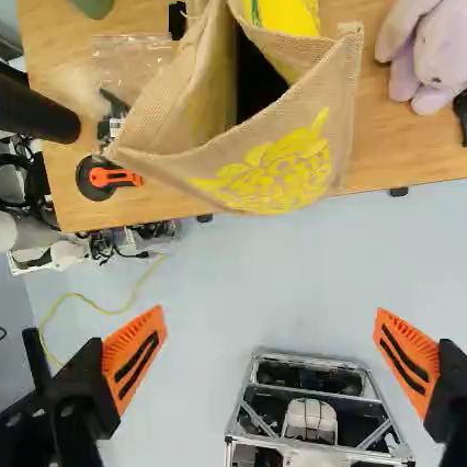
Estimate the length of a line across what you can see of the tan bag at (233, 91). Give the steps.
Physical size ≈ 20.5 cm
Endpoints: (169, 64), (351, 142)
Size in pixels = √((351 − 169)² + (142 − 64)²) = 198 px
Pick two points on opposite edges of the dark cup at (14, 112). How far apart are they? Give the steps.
Physical size ≈ 8.0 cm
Endpoints: (6, 130), (27, 86)
Size in pixels = √((27 − 6)² + (130 − 86)²) = 49 px
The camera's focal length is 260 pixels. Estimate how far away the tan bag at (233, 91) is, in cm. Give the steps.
Depth = focal length × physical size ÷ size in pixels = 260 × 20.5 ÷ 198 = 26.9 cm
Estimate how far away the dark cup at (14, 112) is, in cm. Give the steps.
Depth = focal length × physical size ÷ size in pixels = 260 × 8.0 ÷ 49 = 42.4 cm
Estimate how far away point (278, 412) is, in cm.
87.7
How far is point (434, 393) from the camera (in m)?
0.114
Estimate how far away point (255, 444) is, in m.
0.718
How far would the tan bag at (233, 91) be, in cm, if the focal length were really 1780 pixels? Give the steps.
Depth = focal length × physical size ÷ size in pixels = 1780 × 20.5 ÷ 198 = 184.3 cm
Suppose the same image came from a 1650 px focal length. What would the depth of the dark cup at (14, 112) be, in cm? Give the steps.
Depth = focal length × physical size ÷ size in pixels = 1650 × 8.0 ÷ 49 = 269.4 cm
